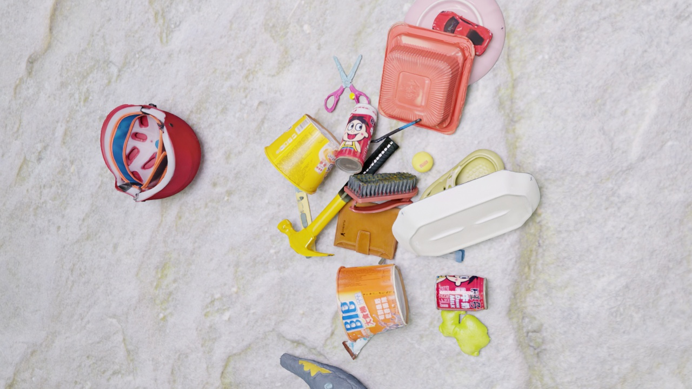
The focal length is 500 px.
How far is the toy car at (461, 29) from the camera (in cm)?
86.2
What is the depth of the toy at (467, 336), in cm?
96.5
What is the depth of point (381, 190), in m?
0.91
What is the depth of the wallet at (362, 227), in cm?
101.1
